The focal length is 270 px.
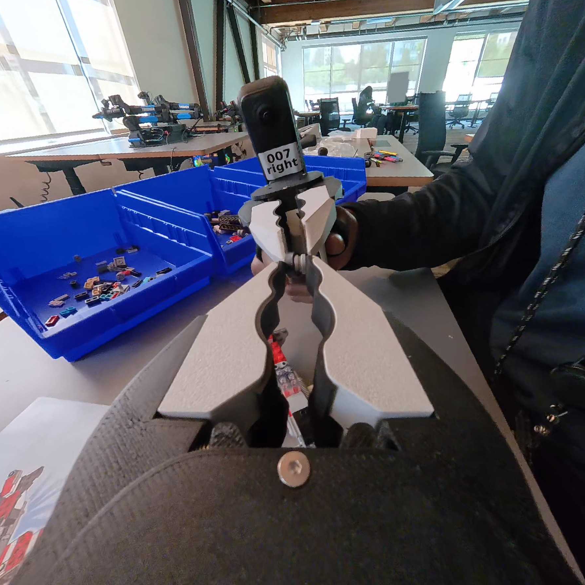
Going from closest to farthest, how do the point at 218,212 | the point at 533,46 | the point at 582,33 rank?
the point at 582,33 < the point at 533,46 < the point at 218,212

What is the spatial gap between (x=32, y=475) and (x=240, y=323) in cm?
24.5

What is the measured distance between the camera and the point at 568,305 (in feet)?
0.70

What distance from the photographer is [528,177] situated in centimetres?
24.9

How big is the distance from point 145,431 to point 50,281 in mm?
507

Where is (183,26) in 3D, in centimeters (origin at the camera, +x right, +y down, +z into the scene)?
(-177.9, -435.4, 427.0)

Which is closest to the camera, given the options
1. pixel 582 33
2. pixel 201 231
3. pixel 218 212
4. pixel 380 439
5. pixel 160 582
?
pixel 160 582

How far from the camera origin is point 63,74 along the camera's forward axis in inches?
102.66

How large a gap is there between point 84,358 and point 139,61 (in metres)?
4.80

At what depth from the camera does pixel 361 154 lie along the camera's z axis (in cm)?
124.8

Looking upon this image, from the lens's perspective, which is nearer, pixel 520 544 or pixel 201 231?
pixel 520 544

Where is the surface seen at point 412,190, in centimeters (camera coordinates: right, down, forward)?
(42.6, -36.9, 93.8)

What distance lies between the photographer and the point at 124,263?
450mm

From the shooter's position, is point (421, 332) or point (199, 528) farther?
point (421, 332)

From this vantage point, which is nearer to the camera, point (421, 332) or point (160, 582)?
point (160, 582)

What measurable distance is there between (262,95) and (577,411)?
1.128ft

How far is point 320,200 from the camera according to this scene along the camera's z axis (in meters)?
0.19

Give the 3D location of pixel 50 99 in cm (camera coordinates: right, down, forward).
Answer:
(-230.7, -184.9, 250.6)

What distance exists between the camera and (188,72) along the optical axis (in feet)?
14.68

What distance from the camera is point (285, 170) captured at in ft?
0.88

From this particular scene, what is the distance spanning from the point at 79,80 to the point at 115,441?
415.9cm

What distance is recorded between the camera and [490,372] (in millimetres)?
282

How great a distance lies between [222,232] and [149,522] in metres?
0.53
